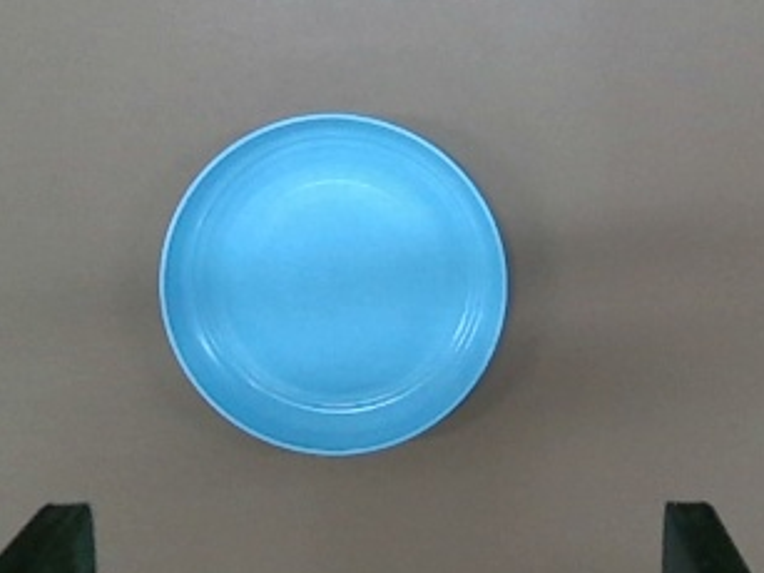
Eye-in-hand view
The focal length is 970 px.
Looking through the camera, the blue plate is about five hundred seventy-one millimetres away.
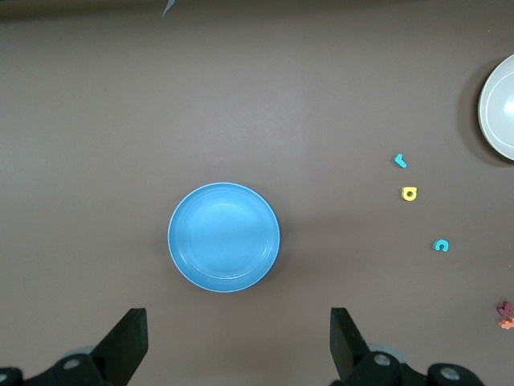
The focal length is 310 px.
Looking through the camera, the blue plate is about five hundred seventy-one millimetres away.
